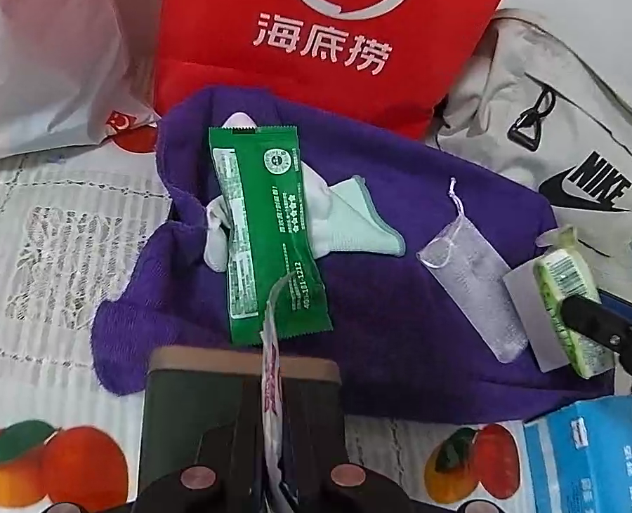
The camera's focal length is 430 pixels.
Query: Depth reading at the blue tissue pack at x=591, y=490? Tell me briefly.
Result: 19.5 cm from the camera.
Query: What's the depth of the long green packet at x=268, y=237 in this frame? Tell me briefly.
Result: Roughly 23.7 cm from the viewpoint.
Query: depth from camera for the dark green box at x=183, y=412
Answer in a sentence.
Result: The camera is 14.2 cm from the dark green box at x=183, y=412.
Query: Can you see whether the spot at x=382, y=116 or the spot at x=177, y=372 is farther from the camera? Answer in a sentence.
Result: The spot at x=382, y=116 is the more distant one.
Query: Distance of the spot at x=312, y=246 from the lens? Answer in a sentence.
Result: It's 26.8 cm away.
